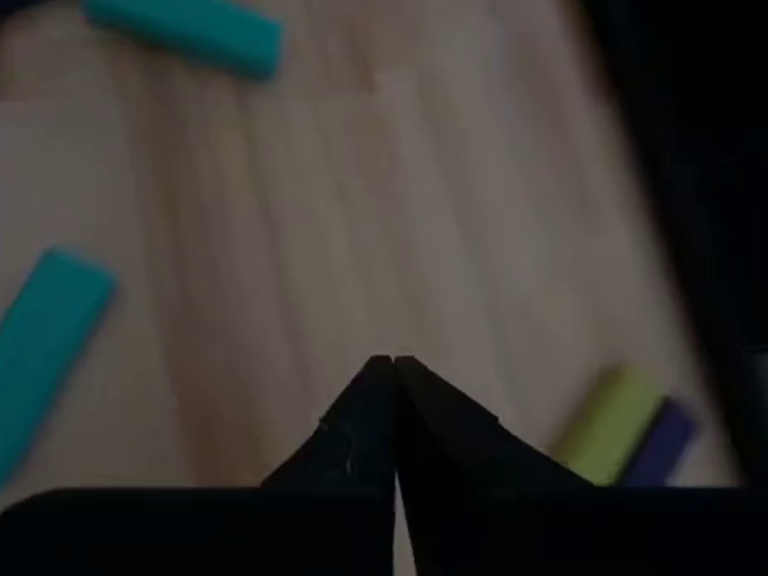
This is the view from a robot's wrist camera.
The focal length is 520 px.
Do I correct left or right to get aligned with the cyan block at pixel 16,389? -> left
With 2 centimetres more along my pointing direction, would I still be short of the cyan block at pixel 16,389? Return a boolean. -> true
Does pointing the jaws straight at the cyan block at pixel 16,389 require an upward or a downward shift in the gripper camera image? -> down
